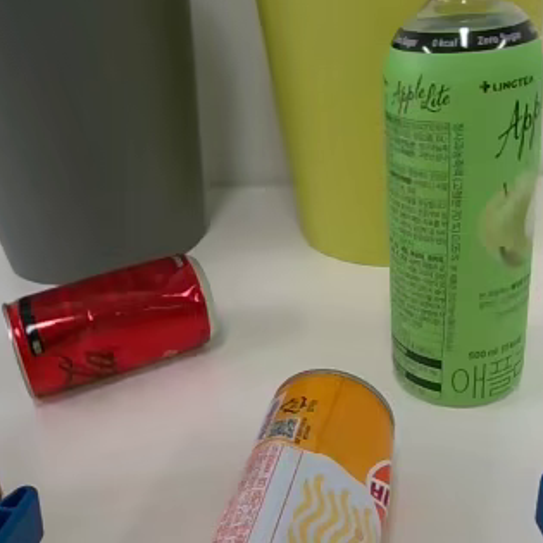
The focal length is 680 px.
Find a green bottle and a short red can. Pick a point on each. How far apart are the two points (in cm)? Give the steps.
Green bottle: at (464, 97), depth ≈ 24.9 cm
Short red can: at (130, 319), depth ≈ 34.9 cm
Gap in the image plane ≈ 16.9 cm
Depth gap = 34.9 − 24.9 = 10.0 cm
Distance = √(gap in the image plane² + depth gap²) = √(16.9² + 10.0²) = 19.6 cm
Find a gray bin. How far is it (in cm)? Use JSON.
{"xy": [68, 81], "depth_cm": 40.9}
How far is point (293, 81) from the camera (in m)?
0.425
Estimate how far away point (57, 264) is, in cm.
47.9
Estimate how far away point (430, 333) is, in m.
0.304
